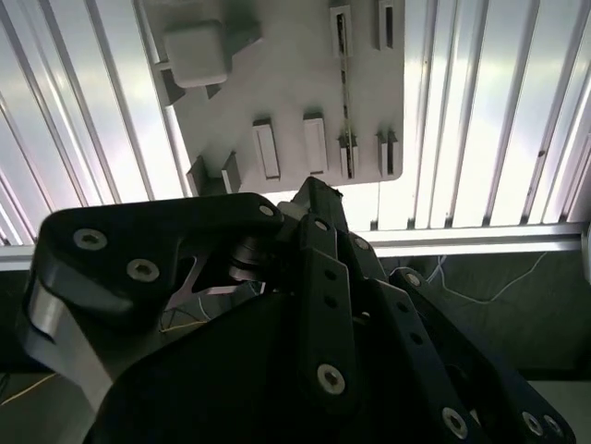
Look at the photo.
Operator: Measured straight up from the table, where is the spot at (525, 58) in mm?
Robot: 0mm.
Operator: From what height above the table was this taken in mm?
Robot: 340mm.
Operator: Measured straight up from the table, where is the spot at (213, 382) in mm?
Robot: 303mm.
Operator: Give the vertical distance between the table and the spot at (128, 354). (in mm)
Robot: 297mm.
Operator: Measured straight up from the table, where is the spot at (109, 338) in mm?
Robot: 295mm.
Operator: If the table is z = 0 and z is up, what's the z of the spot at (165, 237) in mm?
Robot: 273mm.
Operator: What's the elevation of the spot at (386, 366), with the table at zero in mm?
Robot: 288mm.
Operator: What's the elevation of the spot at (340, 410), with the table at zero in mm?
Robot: 306mm.
